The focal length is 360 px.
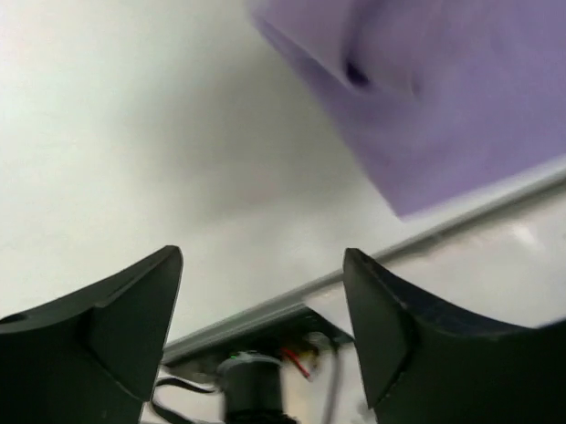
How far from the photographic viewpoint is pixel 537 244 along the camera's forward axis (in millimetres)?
257

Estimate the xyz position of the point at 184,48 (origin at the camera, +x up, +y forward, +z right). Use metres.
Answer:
(0.068, 0.147, -0.041)

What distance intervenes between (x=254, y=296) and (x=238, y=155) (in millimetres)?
145

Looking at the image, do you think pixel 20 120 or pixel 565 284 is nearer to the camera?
pixel 20 120

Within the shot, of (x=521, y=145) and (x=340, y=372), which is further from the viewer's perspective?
(x=340, y=372)

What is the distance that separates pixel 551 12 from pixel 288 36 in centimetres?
10.6

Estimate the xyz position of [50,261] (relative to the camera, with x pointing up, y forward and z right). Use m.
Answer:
(-0.035, 0.244, -0.163)

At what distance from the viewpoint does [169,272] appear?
0.446 ft

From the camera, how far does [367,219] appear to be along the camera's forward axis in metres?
0.232

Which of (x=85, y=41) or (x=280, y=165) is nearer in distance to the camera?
(x=85, y=41)

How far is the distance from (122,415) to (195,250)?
0.503 ft

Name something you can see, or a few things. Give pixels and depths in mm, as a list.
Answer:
- purple shirt (445, 93): 169 mm

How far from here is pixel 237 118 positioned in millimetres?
173

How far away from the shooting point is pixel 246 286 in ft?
0.928

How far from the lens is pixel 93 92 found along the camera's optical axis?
158mm

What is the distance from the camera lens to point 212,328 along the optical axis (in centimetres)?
33.3

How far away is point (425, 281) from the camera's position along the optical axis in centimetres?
28.3

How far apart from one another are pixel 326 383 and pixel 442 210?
1.006ft
